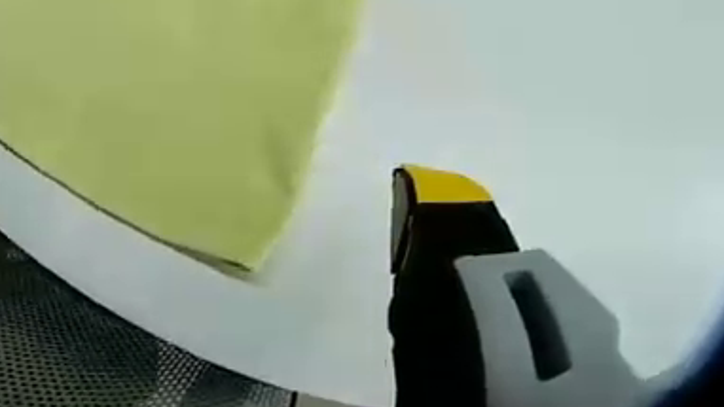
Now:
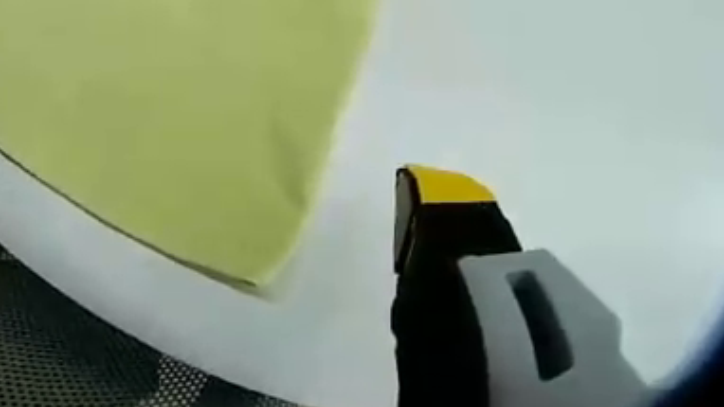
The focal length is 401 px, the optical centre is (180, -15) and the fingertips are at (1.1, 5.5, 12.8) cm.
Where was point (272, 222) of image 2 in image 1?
[263, 212]
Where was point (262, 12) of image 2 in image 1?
[252, 20]
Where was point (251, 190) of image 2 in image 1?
[243, 185]
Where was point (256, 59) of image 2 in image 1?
[247, 65]
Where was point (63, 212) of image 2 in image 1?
[65, 203]
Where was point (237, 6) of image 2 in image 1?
[230, 15]
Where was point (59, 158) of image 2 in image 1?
[63, 153]
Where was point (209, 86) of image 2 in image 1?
[203, 89]
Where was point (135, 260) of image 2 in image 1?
[133, 246]
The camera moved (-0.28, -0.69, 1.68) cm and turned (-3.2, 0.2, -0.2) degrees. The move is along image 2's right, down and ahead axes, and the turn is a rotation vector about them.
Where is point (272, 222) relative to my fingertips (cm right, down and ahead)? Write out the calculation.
Match in image 1: (263, 212)
Lens distortion: too large to triangulate
Depth by eye ≈ 13.5 cm
Right of the camera ≈ 3.6 cm
Down from the camera ≈ 9.3 cm
Offset = (right, down, depth) - fingertips = (3.6, 9.3, 13.5) - (1.1, 5.5, 12.8) = (2.5, 3.8, 0.7) cm
Between the fingers? no
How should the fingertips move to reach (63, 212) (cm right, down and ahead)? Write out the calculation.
Match in image 1: (65, 203)
Lens distortion: too large to triangulate
Depth by eye ≈ 15.1 cm
Right of the camera ≈ -5.2 cm
Down from the camera ≈ 10.1 cm
Offset = (right, down, depth) - fingertips = (-5.2, 10.1, 15.1) - (1.1, 5.5, 12.8) = (-6.3, 4.6, 2.3) cm
Between the fingers? no
